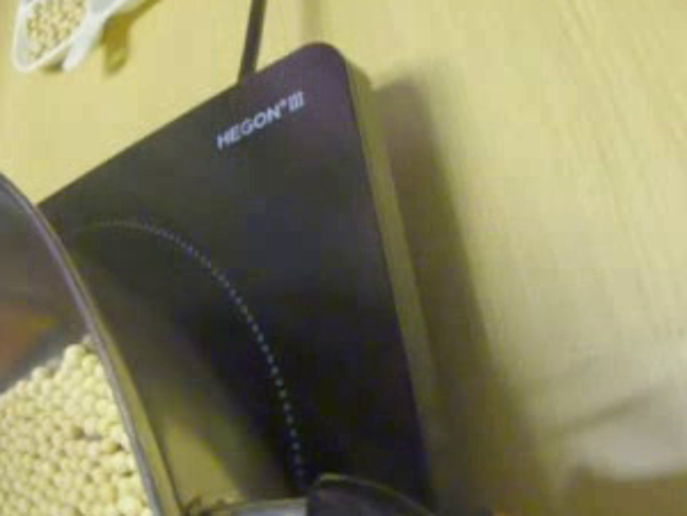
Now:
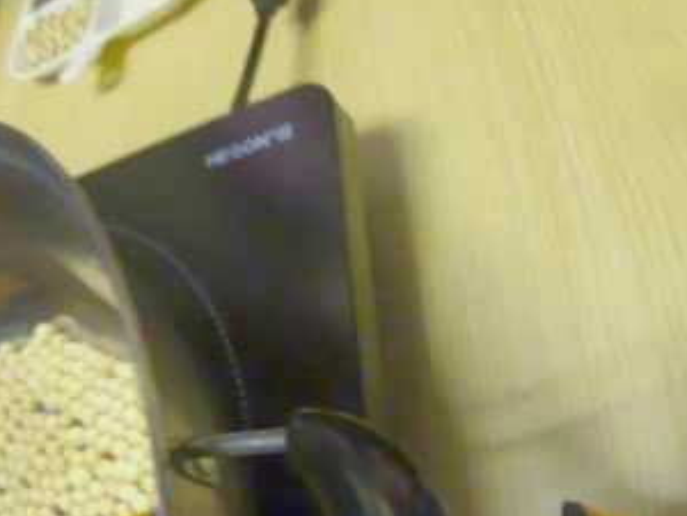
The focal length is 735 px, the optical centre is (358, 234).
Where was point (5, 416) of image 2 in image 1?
[48, 445]
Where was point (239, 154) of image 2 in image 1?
[250, 131]
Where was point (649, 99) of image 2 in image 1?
out of view
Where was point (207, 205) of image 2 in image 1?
[229, 184]
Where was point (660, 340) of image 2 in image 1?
out of view
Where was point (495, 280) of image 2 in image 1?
[547, 236]
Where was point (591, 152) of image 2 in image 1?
[634, 84]
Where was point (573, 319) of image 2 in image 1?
[636, 273]
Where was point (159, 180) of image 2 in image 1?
[170, 163]
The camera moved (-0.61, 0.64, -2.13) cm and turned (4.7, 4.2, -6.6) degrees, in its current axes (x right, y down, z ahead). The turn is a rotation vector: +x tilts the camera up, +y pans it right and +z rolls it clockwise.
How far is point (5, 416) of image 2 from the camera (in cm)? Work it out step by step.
Match in image 1: (48, 445)
Lens distortion: too large to triangulate
Depth by eye ≈ 23.9 cm
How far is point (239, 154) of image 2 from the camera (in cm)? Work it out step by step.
Match in image 1: (250, 131)
Lens distortion: too large to triangulate
Depth by eye ≈ 24.3 cm
